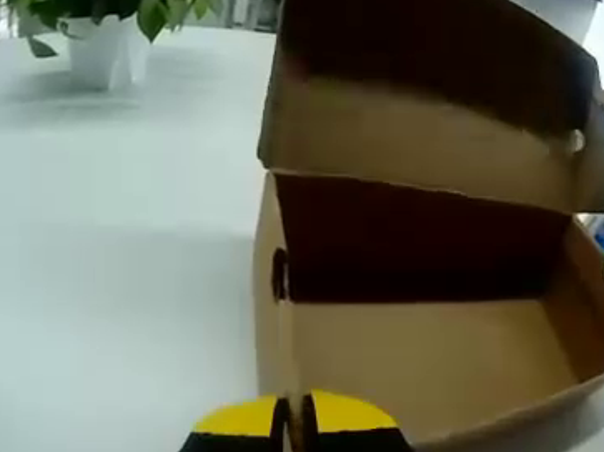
the surface at [197, 283] distance from viewpoint (inches)	9.4
shallower of the surface at [84, 54] and the surface at [569, 145]	surface at [569, 145]
the surface at [443, 251] distance to camera (inches)	9.9
the surface at [321, 409] distance from viewpoint (inches)	3.6
